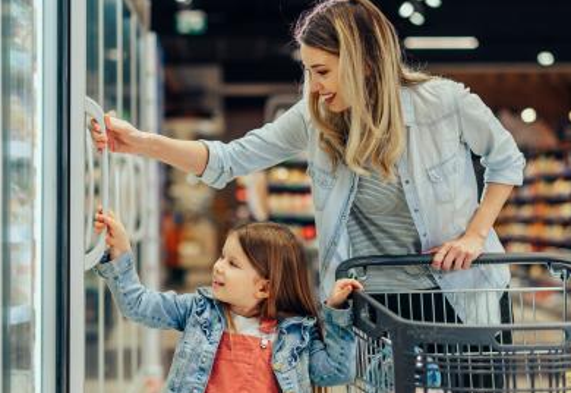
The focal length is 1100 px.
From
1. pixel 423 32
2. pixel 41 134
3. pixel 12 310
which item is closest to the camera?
pixel 12 310

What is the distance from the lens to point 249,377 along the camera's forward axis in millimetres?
2447

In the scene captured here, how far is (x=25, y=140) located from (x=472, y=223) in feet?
3.46

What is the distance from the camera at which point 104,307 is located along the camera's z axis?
445 cm

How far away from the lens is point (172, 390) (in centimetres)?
244

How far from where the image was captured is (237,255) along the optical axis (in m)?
2.48

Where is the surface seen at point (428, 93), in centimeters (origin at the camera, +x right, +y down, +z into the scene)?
(33, -24, 253)

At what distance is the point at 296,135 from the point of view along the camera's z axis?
8.79 feet

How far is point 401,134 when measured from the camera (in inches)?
96.5

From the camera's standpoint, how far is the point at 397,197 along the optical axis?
2553mm

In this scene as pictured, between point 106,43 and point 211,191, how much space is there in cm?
1467

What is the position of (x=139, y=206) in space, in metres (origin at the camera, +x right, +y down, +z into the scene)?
(-0.71, 0.05, 5.35)

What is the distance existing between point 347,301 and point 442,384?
1.45ft

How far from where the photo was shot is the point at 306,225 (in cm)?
1055

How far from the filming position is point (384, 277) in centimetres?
253

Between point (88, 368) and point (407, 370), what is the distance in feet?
7.18

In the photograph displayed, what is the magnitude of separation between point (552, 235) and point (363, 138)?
44.0 feet

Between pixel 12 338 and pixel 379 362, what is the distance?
2.76ft

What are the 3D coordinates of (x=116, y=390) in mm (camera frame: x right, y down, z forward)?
(-749, 860, 4817)

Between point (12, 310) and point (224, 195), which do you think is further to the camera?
point (224, 195)

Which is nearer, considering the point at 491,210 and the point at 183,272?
the point at 491,210

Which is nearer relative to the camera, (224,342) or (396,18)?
(224,342)

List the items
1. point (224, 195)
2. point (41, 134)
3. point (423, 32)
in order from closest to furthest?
point (41, 134)
point (423, 32)
point (224, 195)
